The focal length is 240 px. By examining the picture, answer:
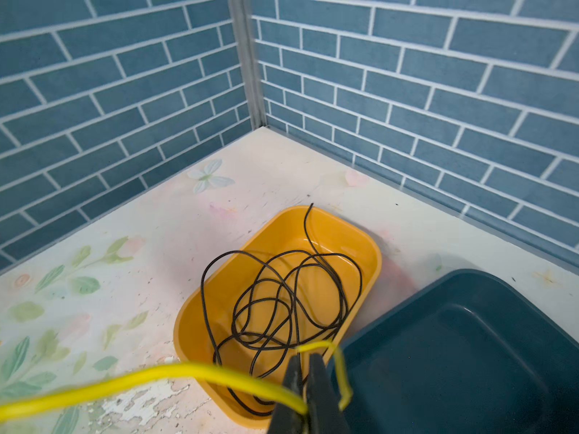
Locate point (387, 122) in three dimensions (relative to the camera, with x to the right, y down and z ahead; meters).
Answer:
(0.190, -0.169, 0.468)

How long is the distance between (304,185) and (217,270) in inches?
10.45

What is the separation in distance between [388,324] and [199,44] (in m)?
0.614

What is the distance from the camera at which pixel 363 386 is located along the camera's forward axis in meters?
0.266

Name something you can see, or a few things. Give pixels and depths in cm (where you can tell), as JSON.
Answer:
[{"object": "blue bin", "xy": [476, 357], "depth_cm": 27.4}, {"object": "cables", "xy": [194, 370]}]

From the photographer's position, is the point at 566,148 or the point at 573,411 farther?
the point at 566,148

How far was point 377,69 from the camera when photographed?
1.409 feet

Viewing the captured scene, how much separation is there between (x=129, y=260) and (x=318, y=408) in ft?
1.457

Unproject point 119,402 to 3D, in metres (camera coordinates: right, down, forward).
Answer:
(-0.192, 0.197, 0.280)

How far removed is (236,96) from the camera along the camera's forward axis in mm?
664

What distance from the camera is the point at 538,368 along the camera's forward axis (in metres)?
0.251

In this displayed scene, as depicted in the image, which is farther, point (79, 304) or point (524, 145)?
point (79, 304)

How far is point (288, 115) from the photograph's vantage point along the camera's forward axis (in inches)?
25.82

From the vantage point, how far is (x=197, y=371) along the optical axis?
0.256ft

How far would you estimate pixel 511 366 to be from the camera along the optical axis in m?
0.264

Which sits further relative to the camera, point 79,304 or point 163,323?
point 79,304

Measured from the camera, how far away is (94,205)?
0.531 m

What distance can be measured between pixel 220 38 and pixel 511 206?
65.6 centimetres
